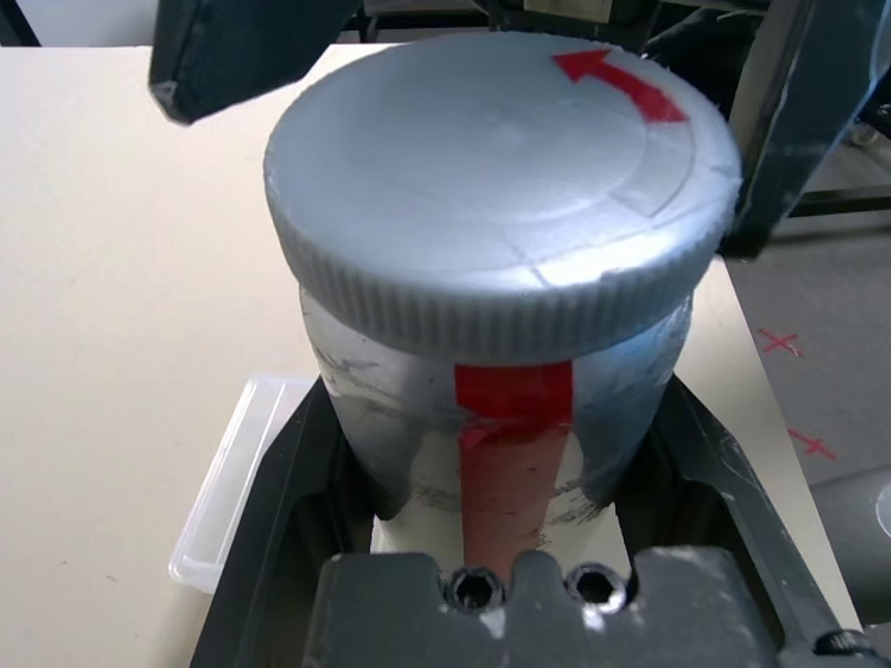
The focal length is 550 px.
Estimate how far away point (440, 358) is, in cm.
6.1
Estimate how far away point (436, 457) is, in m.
0.074
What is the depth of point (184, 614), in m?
0.215
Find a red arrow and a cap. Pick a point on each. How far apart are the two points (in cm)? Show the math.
Red arrow: at (657, 107), depth ~ 6.7 cm
Cap: at (499, 198), depth ~ 5.9 cm
Offset across the image ~ 2.4 cm
Depth offset = 6.7 - 5.9 = 0.8 cm
Distance = sqrt(offset across the image**2 + depth offset**2) = sqrt(2.4**2 + 0.8**2) = 2.5 cm
